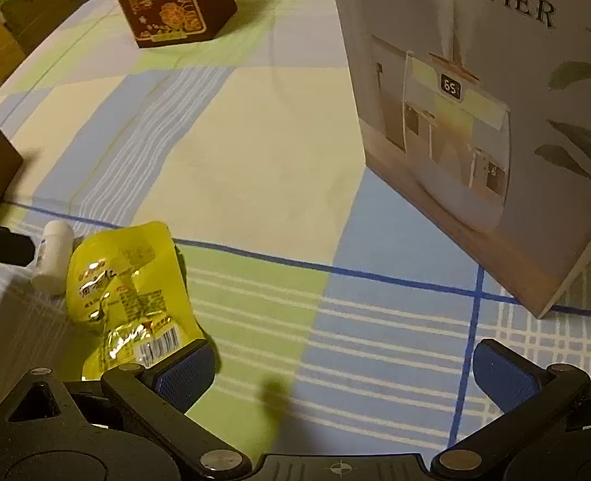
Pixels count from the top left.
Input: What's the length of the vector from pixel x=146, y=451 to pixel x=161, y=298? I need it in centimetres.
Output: Roughly 16.1 centimetres.
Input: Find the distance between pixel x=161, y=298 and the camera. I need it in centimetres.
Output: Roughly 21.1 centimetres.
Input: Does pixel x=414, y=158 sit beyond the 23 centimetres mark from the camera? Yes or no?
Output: No.
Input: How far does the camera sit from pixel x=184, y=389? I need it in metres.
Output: Roughly 0.105 metres.
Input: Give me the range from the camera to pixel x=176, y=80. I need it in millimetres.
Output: Roughly 338 millimetres.
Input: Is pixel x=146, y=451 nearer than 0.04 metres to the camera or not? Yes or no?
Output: No.
